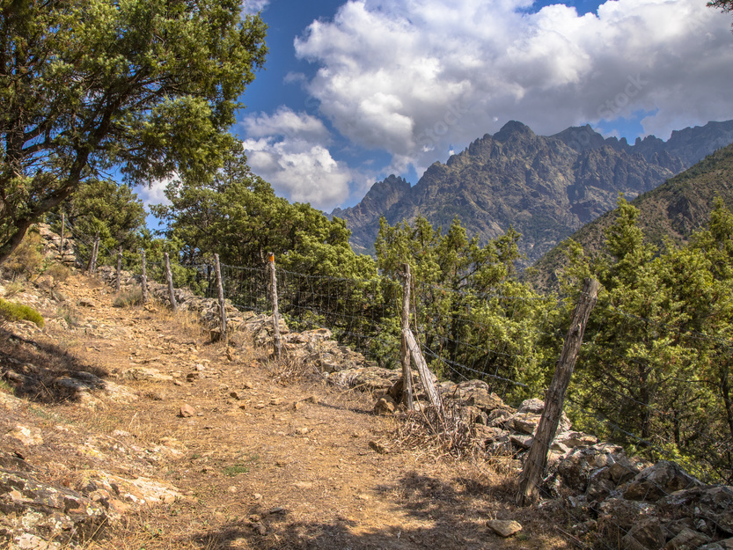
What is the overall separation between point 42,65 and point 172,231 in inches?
856

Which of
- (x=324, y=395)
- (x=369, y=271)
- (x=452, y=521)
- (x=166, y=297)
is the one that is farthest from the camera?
(x=369, y=271)

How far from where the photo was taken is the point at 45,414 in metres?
4.36

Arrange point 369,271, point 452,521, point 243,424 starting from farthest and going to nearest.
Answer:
point 369,271 > point 243,424 > point 452,521

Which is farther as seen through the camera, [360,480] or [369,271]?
[369,271]

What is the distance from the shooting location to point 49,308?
10447mm

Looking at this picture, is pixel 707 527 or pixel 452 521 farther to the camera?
pixel 452 521

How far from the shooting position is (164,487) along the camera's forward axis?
3.61 meters

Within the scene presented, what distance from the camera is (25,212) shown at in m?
5.48

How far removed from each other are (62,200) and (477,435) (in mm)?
6893

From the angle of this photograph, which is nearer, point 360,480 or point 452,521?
point 452,521

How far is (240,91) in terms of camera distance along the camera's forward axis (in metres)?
6.96

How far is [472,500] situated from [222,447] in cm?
293

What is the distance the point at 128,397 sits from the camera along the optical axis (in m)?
6.00

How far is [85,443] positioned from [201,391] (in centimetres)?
295

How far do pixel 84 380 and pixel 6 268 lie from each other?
9.31 m

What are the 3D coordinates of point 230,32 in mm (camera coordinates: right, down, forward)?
(-2306, -4091, 6688)

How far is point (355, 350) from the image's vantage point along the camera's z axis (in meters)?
10.00

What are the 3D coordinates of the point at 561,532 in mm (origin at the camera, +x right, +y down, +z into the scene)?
(1599, 2117, 3337)

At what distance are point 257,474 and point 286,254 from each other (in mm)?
15820

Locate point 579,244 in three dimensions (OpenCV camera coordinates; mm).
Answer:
(10530, -1517, 20193)

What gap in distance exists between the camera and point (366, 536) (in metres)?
3.26

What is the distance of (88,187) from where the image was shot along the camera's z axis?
7.03 meters
